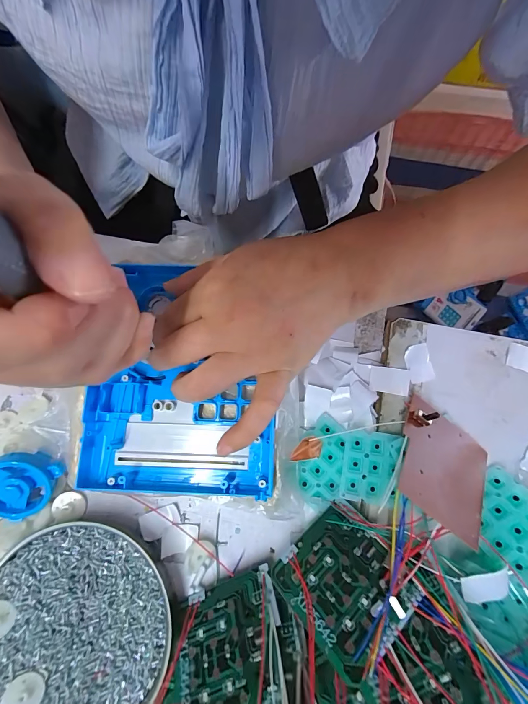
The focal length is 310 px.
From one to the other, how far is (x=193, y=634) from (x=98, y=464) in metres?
0.130

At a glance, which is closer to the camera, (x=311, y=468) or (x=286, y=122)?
(x=286, y=122)

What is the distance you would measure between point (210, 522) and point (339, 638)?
0.364ft

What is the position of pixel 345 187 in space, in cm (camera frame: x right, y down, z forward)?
(8.7, -17.5, 33.3)

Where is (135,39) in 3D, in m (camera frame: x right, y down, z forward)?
(-0.067, -0.164, 0.164)

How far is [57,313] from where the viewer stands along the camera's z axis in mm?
100

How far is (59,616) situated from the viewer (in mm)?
223

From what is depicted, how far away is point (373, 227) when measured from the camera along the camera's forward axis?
18.4 centimetres

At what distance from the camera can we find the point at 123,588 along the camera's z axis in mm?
230

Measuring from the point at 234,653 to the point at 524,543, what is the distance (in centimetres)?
19.7

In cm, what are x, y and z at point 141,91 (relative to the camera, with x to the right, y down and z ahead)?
(-7.3, -15.4, 18.4)

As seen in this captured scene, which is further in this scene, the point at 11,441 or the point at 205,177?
the point at 11,441

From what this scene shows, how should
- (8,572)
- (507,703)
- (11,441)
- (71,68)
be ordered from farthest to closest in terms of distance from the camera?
(11,441)
(8,572)
(71,68)
(507,703)

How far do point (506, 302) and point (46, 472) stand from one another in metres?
1.145

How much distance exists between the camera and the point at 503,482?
0.741 ft

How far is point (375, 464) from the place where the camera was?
0.229m

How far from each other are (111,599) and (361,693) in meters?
0.175

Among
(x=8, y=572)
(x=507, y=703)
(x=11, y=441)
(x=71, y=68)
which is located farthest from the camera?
(x=11, y=441)

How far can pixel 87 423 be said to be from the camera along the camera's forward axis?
0.710ft

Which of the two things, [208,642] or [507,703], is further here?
[208,642]

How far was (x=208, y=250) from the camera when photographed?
0.256m

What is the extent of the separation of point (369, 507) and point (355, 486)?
0.80 inches

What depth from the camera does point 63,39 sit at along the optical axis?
0.172 meters
